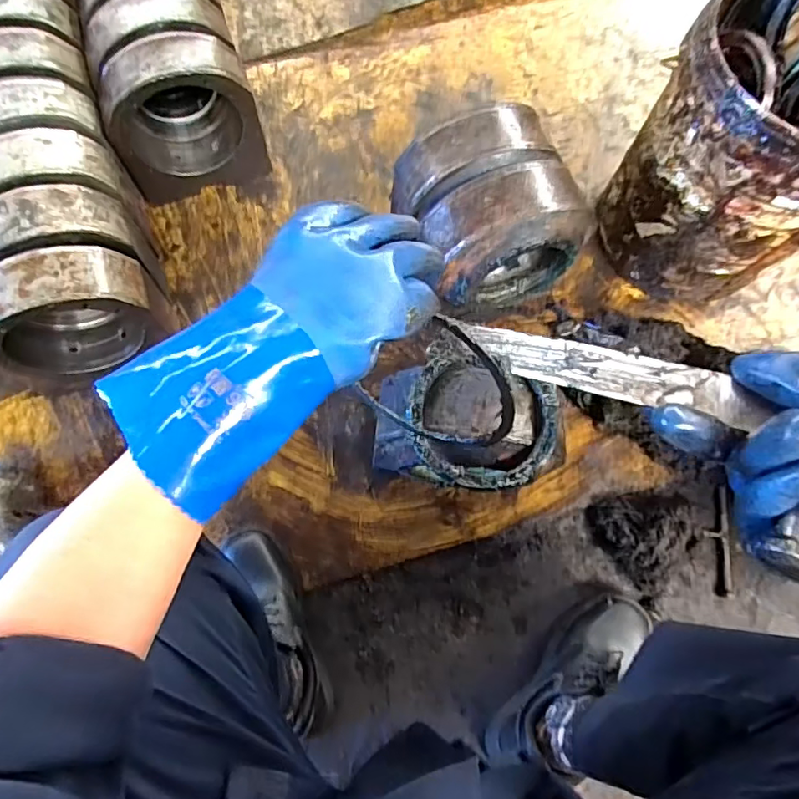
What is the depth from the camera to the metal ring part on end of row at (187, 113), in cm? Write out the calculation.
Edge pixels: (99, 105), (255, 105)
True span parallel to the image plane ≈ 24.0 cm
Apparent span = 255 - 99 = 156 px
Focal length ≈ 540 px
Depth = focal length * true span / apparent span = 540 * 24.0 / 156 = 83.1 cm
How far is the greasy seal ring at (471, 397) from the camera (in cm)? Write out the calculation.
Edge pixels: (451, 336), (451, 486)
True span parallel to the image plane ≈ 15.4 cm
Apparent span = 486 - 336 = 150 px
Depth = focal length * true span / apparent span = 540 * 15.4 / 150 = 55.4 cm
